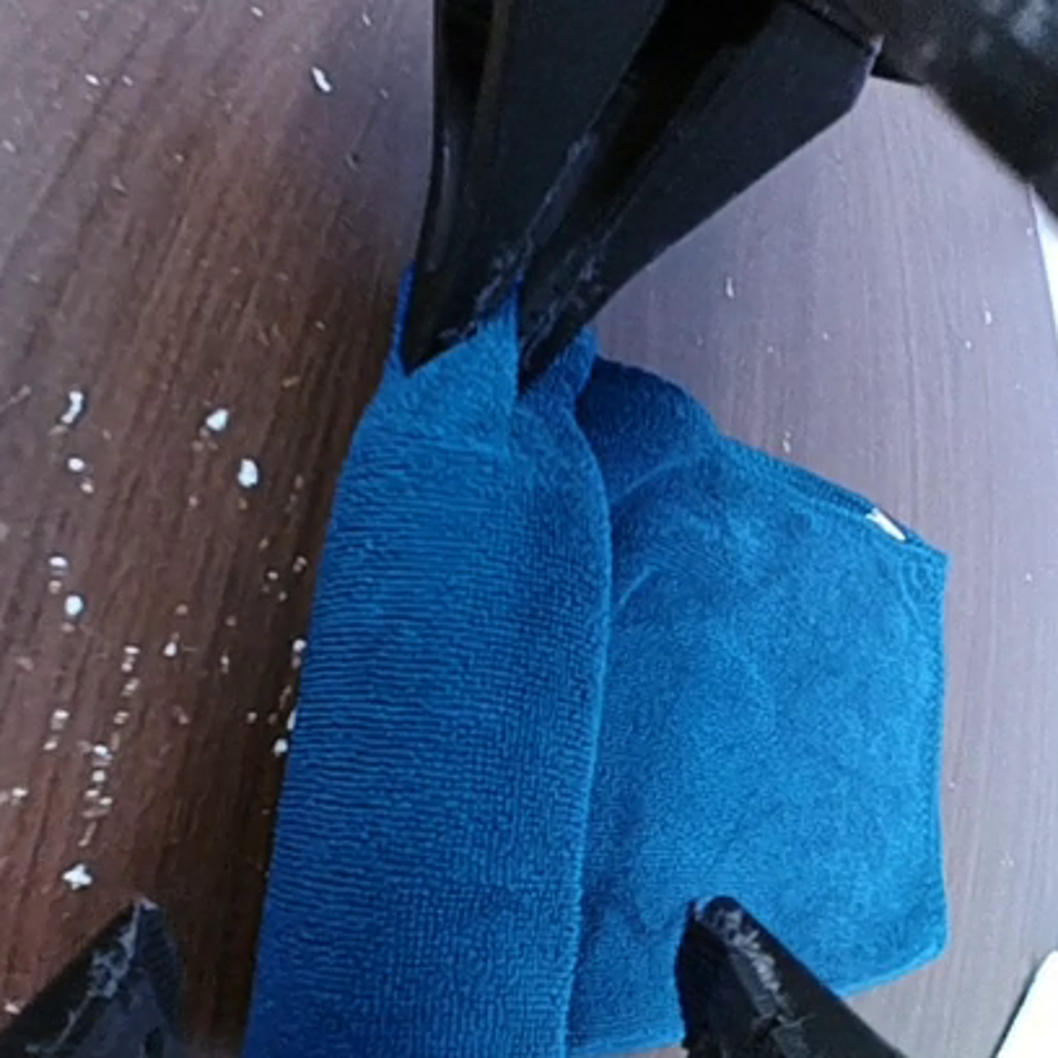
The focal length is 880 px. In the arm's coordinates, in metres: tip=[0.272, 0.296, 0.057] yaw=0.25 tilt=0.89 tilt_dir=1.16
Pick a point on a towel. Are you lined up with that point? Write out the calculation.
Towel: pixel (423, 888)
Going straight down, the gripper lands at: (400, 942)
Gap right in the image ~ 0.004 m
Gap up in the image ~ 0.006 m
Image right, in the arm's axes = (cos(yaw), sin(yaw)) = (cos(0.25), sin(0.25)) = (0.969, 0.247)
Image up, in the arm's axes = (-sin(yaw), cos(yaw)) = (-0.247, 0.969)
Move = gap right * image right + gap up * image up = 0.004 * (0.969, 0.247) + 0.006 * (-0.247, 0.969) = (0.002, 0.007) m
Target = tip + move = (0.272, 0.296) + (0.002, 0.007) = (0.274, 0.303) m
Distance to move = sqrt(0.002**2 + 0.007**2) = 0.007 m
Lined up (within 0.02 m)? 0.007 < 0.02, so yes
